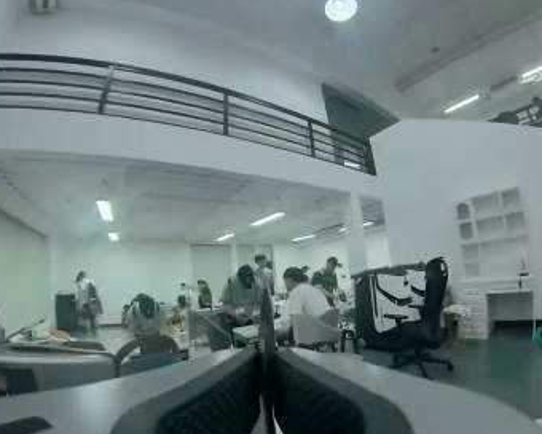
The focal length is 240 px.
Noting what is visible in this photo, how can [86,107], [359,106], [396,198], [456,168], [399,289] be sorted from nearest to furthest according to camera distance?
[86,107] → [399,289] → [456,168] → [396,198] → [359,106]

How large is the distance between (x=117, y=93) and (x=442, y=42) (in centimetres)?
684.2

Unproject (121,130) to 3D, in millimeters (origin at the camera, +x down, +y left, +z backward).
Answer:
(-951, 1590, -2281)

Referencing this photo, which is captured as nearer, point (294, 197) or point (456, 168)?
point (456, 168)

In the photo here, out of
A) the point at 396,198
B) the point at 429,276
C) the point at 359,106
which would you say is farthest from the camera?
the point at 359,106

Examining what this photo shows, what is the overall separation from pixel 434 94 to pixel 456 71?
1087 millimetres

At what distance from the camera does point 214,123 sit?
10.468ft

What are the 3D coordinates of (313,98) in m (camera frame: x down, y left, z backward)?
(-2.505, -0.892, -4.804)

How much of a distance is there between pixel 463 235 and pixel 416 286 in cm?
111.4

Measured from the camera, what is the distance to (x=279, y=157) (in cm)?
336.8

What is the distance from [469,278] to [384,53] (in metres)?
5.249

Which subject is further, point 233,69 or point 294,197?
point 294,197

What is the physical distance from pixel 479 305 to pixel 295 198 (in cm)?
370.9

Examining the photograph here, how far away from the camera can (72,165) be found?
8.749 feet

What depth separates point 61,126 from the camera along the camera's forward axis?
6.363 ft

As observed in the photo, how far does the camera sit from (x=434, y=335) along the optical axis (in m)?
1.894

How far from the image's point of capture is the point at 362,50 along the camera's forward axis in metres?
4.859

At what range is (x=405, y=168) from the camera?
419.6cm

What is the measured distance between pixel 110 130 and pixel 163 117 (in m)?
0.794

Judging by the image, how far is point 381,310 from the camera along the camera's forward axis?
3003 mm

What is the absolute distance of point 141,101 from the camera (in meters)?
2.710

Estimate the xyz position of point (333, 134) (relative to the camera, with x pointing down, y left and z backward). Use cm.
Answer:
(-186.7, -142.7, -527.7)

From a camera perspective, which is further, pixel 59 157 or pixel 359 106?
pixel 359 106
